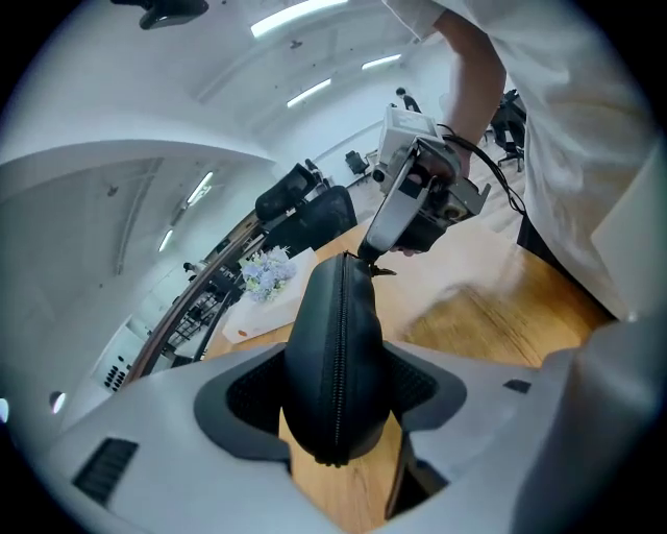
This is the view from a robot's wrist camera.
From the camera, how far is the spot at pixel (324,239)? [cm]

79.6 centimeters

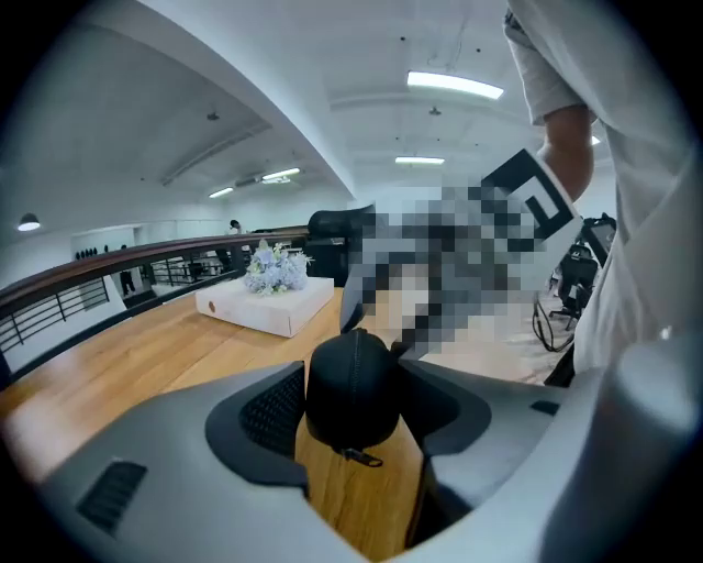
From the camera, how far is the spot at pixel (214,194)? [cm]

436.5 centimeters

